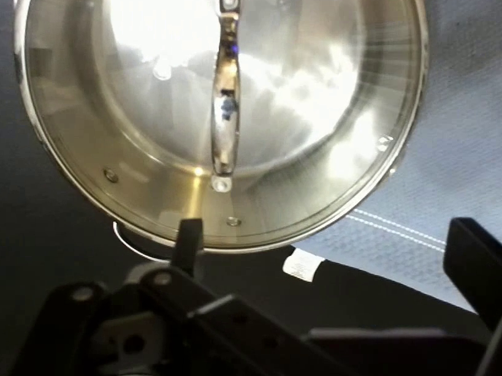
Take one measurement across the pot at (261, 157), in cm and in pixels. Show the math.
Actual size ≈ 24.2 cm
Edge pixels: (27, 112), (415, 112)
Apparent size = 415 − 27 = 388 px
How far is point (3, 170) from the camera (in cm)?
41.4
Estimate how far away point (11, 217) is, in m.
0.438
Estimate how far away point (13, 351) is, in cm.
52.2
